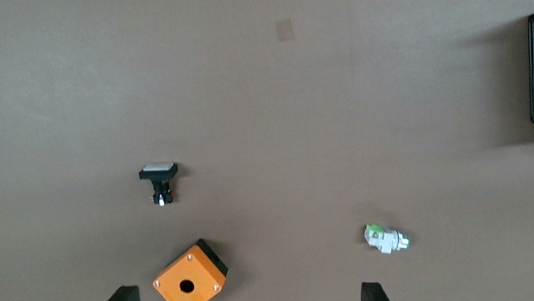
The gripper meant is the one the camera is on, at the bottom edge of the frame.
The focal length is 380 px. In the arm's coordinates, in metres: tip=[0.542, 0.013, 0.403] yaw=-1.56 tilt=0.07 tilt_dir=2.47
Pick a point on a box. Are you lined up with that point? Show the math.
Box: pixel (188, 279)
Going straight down, the gripper lands at: (282, 153)
Gap right in the image ≈ -0.134 m
Gap up in the image ≈ -0.169 m
Image right, in the arm's axes = (cos(yaw), sin(yaw)) = (cos(-1.56), sin(-1.56)) = (0.011, -1.000)
Image up, in the arm's axes = (-sin(yaw), cos(yaw)) = (1.000, 0.011)
Move = gap right * image right + gap up * image up = -0.134 * (0.011, -1.000) + (-0.169) * (1.000, 0.011) = (-0.170, 0.132) m
Goal = tip + move = (0.542, 0.013) + (-0.170, 0.132) = (0.372, 0.145) m
Distance to move = sqrt((-0.170)^2 + 0.132^2) = 0.215 m
Lined up (within 0.02 m)? 0.215 >= 0.02, so no
